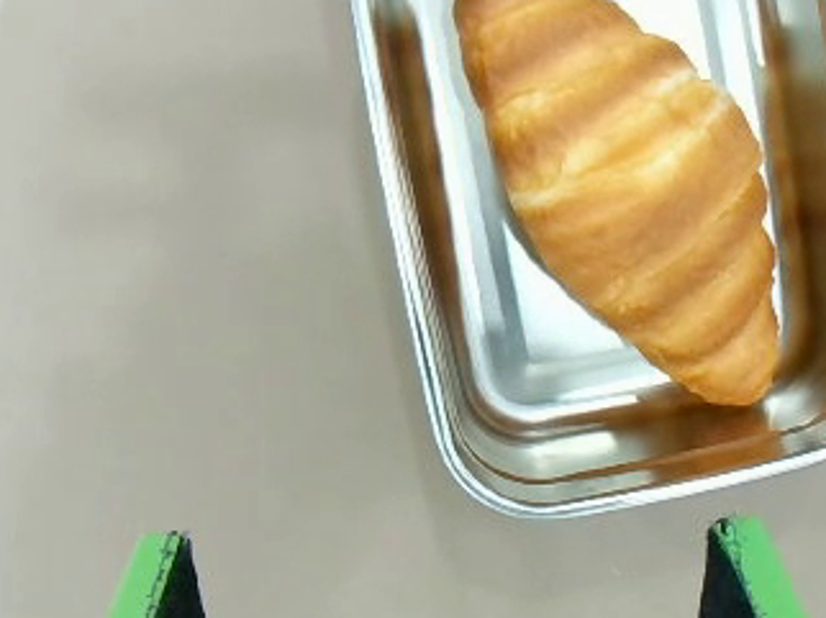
Does the width of the golden-brown ridged roll fall short of 12 cm?
=> yep
Which way, right or left, should the golden-brown ridged roll be shifted to be centred horizontally in the image?
=> left
